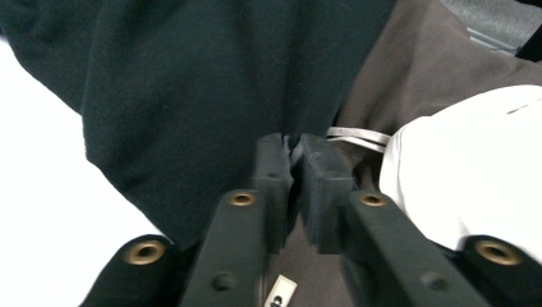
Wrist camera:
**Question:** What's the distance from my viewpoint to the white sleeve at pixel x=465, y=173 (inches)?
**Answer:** 8.3

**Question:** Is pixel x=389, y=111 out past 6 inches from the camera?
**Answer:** yes

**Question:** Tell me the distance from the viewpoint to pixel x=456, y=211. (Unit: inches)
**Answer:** 7.9

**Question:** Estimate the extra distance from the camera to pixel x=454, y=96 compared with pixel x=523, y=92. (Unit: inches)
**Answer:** 1.3

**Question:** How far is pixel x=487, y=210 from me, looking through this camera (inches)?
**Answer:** 7.6

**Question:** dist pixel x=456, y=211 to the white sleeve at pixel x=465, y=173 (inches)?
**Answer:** 1.3

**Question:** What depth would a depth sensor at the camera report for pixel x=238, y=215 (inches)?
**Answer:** 2.6

